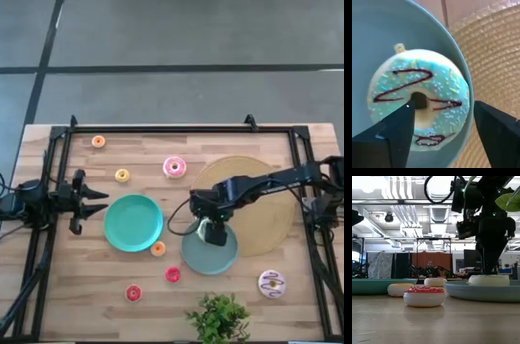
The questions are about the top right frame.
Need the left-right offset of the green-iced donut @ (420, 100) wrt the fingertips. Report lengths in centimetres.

Estimate: 2.1 cm to the left.

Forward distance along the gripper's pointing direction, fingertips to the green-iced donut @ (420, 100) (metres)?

0.012 m in the pointing direction.

